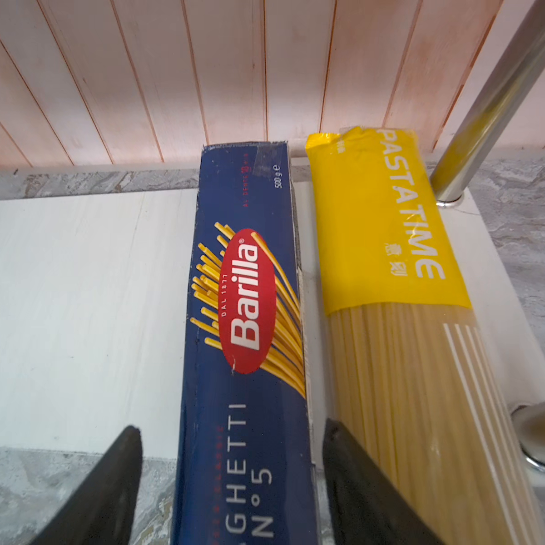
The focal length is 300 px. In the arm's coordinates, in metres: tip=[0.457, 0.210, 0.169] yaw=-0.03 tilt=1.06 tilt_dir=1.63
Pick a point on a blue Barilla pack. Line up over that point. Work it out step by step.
Blue Barilla pack: at (247, 330)
Where the gripper would land: (249, 457)
Error right in the picture ~ 0.000 m
Error up in the picture ~ 0.055 m
Picture right, in the arm's axes = (cos(yaw), sin(yaw)) = (cos(-0.03), sin(-0.03)) = (1.000, -0.030)
Picture up, in the arm's axes = (-sin(yaw), cos(yaw)) = (0.030, 1.000)
Move = error right * picture right + error up * picture up = 0.000 * (1.000, -0.030) + 0.055 * (0.030, 1.000) = (0.002, 0.055) m
Goal = tip + move = (0.457, 0.210) + (0.002, 0.055) = (0.459, 0.265) m
Length of the move = sqrt(0.002**2 + 0.055**2) = 0.055 m
Lined up before the move (within 0.02 m)? 0.055 >= 0.02, so no
